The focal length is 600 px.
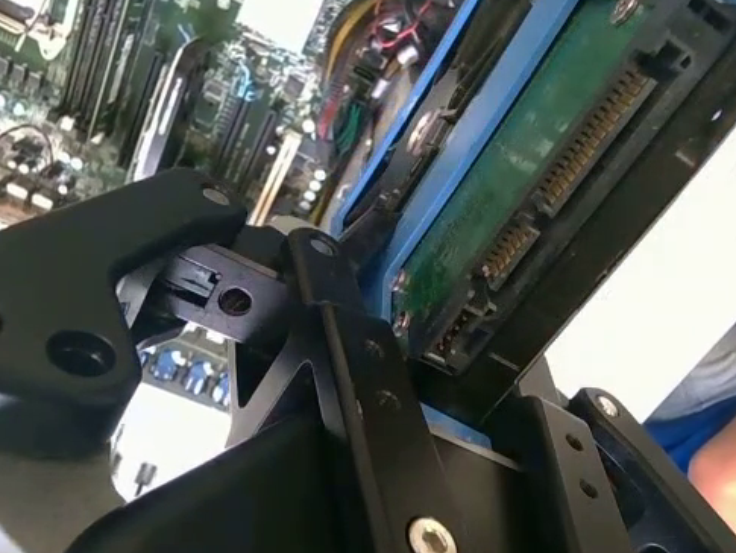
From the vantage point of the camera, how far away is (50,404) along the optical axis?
0.211ft

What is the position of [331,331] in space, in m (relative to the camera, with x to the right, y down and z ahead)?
(-0.005, 0.008, 0.091)

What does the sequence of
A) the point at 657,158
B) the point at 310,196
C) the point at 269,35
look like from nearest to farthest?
the point at 657,158 < the point at 269,35 < the point at 310,196

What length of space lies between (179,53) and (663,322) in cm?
46.4

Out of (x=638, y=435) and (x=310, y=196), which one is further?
(x=310, y=196)

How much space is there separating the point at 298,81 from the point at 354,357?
0.369 meters

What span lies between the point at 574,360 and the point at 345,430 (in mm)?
534

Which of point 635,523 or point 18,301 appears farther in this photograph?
point 635,523

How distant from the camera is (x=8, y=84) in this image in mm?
432

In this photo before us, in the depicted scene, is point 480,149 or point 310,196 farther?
point 310,196

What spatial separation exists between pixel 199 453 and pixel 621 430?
58.1 cm

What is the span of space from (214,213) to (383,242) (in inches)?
1.89

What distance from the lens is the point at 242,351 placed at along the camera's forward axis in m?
0.115

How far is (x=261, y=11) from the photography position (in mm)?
400

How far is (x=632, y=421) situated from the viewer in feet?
0.384

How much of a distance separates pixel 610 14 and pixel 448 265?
52 mm

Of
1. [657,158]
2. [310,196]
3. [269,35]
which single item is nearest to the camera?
[657,158]

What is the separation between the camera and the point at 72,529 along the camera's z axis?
6.3cm

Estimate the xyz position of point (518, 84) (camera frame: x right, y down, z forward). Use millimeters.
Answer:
(29, -38, 116)

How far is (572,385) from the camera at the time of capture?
22.77 inches

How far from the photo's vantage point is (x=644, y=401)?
1.940 ft

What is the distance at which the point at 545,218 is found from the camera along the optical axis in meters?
0.101

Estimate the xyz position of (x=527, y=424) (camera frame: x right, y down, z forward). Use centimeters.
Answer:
(2.7, 2.5, 10.2)
